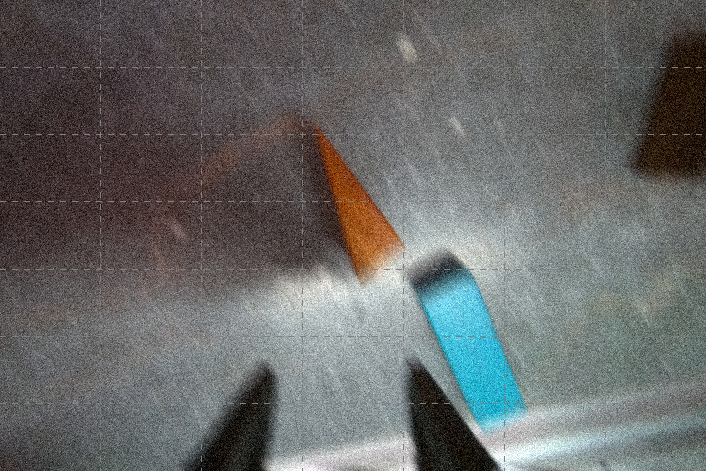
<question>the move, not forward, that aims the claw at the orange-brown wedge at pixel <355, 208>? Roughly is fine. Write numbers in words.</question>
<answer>one centimetre to the right, four centimetres up</answer>
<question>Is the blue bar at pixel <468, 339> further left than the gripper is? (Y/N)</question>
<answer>N</answer>
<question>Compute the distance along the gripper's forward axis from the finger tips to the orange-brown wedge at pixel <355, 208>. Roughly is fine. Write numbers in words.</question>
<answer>four centimetres</answer>
